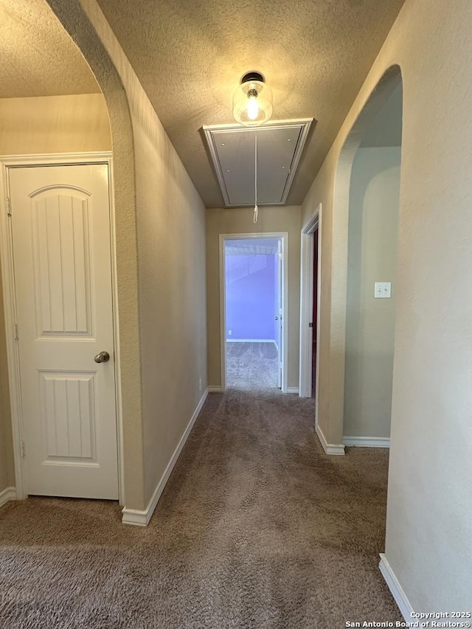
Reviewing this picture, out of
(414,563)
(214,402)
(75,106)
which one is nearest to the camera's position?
(414,563)

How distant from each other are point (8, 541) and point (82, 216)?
1.79m

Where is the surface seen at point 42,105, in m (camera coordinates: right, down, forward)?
(-1.11, -1.20, 1.49)

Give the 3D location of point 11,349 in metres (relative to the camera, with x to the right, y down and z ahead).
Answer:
(-1.37, 0.22, 1.58)

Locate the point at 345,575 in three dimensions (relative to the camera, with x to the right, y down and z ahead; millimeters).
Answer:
(498, 1186, 1177)

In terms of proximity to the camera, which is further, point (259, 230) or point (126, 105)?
point (259, 230)

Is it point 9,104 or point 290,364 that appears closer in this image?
point 9,104

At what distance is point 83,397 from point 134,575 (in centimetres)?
92

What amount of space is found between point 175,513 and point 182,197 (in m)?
2.26

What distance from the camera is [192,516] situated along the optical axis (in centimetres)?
149

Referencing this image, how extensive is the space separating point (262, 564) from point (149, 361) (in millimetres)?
1140

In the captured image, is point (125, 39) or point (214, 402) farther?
point (214, 402)

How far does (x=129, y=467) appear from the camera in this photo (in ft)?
4.65

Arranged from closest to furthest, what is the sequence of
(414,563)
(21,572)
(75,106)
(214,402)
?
(414,563)
(21,572)
(75,106)
(214,402)

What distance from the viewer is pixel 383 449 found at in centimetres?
217

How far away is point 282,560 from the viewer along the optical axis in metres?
1.24

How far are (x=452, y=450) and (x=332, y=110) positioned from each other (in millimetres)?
1819

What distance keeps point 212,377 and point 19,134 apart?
2.87 metres

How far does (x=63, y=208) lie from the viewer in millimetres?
1498

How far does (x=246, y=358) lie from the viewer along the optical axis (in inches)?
210

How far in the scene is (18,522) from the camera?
4.83 feet

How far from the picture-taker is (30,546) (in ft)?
4.36

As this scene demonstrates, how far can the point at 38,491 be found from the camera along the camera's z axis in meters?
1.65
